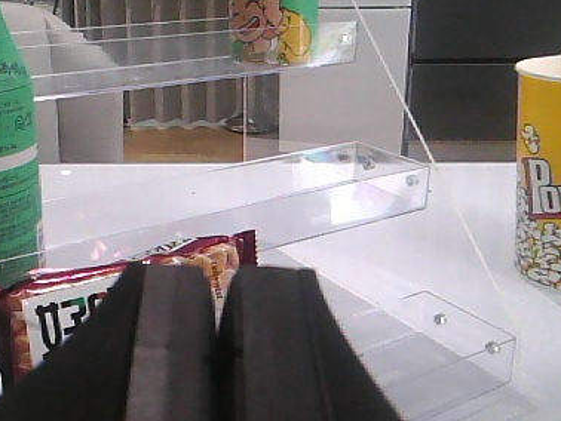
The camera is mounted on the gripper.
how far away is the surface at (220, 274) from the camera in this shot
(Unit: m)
0.38 m.
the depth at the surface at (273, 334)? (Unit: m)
0.10 m.
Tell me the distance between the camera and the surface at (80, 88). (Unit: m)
0.42 m.
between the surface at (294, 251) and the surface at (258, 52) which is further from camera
The surface at (294, 251).
